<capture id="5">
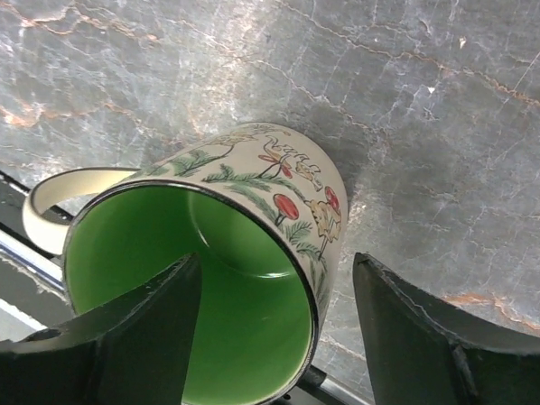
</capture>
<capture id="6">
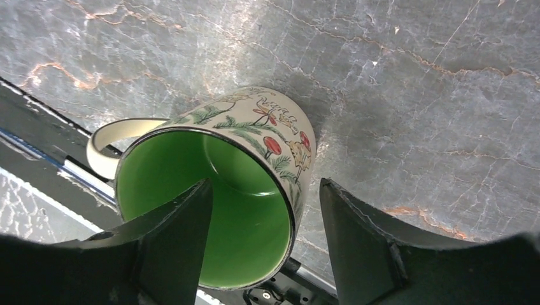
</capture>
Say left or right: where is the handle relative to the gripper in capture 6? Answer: left
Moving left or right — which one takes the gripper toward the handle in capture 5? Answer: left
